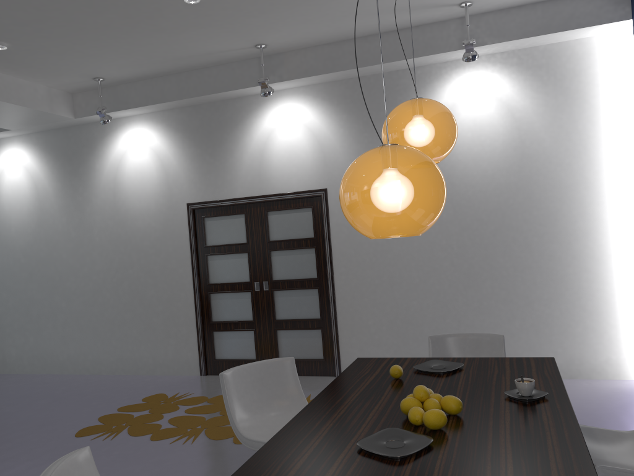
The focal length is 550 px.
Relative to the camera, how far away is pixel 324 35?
537 cm

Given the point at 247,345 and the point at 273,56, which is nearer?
the point at 273,56

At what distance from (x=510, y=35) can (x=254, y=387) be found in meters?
3.90

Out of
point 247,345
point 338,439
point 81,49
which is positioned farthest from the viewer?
point 247,345

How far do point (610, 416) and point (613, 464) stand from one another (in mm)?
2131

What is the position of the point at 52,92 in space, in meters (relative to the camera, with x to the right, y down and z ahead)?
(-3.07, -1.69, 6.37)

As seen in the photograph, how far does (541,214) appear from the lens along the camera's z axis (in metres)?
5.29

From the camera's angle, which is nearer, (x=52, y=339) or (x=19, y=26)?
(x=19, y=26)

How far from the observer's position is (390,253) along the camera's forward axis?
18.9 feet

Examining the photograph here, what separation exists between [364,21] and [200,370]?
4275mm

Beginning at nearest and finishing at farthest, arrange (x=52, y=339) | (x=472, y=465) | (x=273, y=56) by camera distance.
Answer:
(x=472, y=465) → (x=273, y=56) → (x=52, y=339)

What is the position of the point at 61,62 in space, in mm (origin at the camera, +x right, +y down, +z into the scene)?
(-2586, -1771, 5560)

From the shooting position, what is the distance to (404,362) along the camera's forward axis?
10.4 feet

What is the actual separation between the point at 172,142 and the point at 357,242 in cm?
257

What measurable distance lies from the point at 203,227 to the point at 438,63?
3.20 m

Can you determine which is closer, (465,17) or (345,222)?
(465,17)

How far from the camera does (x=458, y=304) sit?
18.2 feet

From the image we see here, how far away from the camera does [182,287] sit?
6.60 m

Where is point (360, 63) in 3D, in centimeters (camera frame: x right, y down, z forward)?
(43, -175, 551)

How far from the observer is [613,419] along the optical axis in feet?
13.6

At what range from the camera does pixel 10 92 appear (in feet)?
19.1

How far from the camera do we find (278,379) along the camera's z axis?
3416 mm

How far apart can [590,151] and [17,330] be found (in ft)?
24.0
